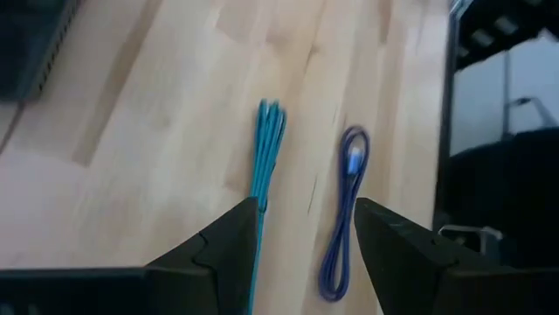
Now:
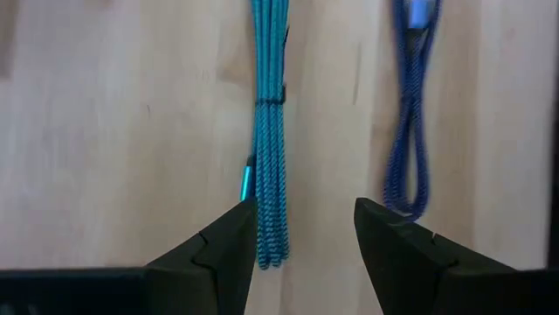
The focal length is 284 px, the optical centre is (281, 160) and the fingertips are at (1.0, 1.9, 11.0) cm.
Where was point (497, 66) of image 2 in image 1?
[399, 200]
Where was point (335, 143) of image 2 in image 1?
[292, 242]
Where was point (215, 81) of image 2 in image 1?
[222, 186]
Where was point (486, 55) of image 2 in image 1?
[392, 192]
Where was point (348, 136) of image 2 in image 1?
[300, 237]
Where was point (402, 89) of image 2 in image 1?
[338, 211]
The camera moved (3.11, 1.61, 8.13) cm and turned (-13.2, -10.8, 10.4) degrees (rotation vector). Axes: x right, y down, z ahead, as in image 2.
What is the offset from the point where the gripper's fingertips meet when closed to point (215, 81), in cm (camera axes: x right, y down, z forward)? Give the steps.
Match in image 1: (222, 186)
Lens distortion: small
Corrected for the turn = (222, 186) rotated by (13.2, 10.8, -10.4) degrees = (276, 126)
Parallax in x = 276 - 215 = 61 px
Pixels from centre = 276 - 281 = -5 px
Depth = (focal length × move right - pixels from centre × move ahead) / parallax = (284 × 3.11 - (-5) × 8.13) / 61 = (883.24 - (-40.65)) / 61 = 923.89 / 61 = 15.1 cm
Right of the camera = (x - centre x) × depth / focal length = (215 - 281) × 15.1 / 284 = -3.5 cm
Down from the camera = (y - centre y) × depth / focal length = (81 - 160) × 15.1 / 284 = -4.2 cm
From the fingertips = (right, down, depth) - fingertips = (-3.5, -4.2, 15.1) - (1.0, 1.9, 11.0) = (-4.5, -6.1, 4.1) cm
Between the fingers? no
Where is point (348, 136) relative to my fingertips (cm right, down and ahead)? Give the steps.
Match in image 1: (300, 237)
Lens distortion: small
Corrected for the turn = (300, 237) rotated by (13.2, 10.8, -10.4) degrees = (361, 162)
Parallax in y = 162 - 136 = 26 px
Pixels from centre = 162 - 160 = 2 px
Depth = (focal length × move down - pixels from centre × move ahead) / parallax = (284 × 1.61 - 2 × 8.13) / 26 = (457.24 - 16.26) / 26 = 440.98 / 26 = 17.0 cm
Right of the camera = (x - centre x) × depth / focal length = (348 - 281) × 17.0 / 284 = 4.0 cm
Down from the camera = (y - centre y) × depth / focal length = (136 - 160) × 17.0 / 284 = -1.4 cm
From the fingertips = (right, down, depth) - fingertips = (4.0, -1.4, 17.0) - (1.0, 1.9, 11.0) = (3.0, -3.3, 6.0) cm
Between the fingers? no
